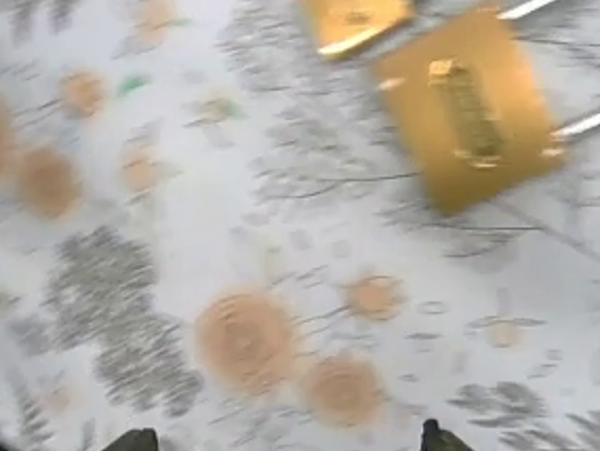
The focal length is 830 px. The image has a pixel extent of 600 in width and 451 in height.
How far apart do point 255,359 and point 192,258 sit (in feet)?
0.152

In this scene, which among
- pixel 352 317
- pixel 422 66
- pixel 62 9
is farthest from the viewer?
pixel 62 9

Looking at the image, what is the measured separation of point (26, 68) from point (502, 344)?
21.4cm

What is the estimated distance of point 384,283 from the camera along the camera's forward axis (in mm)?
299

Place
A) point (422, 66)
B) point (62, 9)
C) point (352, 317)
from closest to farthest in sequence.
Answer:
point (422, 66) → point (352, 317) → point (62, 9)

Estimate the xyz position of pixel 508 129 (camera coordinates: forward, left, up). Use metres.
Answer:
(0.266, -0.065, 0.029)

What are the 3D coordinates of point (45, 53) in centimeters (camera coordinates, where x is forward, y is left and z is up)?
(33.6, 10.0, 6.6)

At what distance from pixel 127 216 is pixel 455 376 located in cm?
14.2

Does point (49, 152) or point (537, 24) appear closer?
point (537, 24)

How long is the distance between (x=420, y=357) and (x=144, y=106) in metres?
0.141

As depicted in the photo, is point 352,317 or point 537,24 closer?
point 537,24

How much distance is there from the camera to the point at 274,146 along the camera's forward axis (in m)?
0.308

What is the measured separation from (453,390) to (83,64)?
0.188 m

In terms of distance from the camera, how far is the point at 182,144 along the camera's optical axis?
320mm

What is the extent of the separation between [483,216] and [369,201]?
4.0 centimetres

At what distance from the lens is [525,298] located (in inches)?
11.14

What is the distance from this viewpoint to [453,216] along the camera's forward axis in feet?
0.947

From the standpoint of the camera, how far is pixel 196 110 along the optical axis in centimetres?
31.7

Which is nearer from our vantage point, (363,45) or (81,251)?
(363,45)

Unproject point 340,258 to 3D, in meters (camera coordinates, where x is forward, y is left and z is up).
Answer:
(0.303, -0.015, -0.012)

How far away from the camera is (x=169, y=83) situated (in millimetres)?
319

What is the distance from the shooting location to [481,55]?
267mm

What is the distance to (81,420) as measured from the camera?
1.139ft
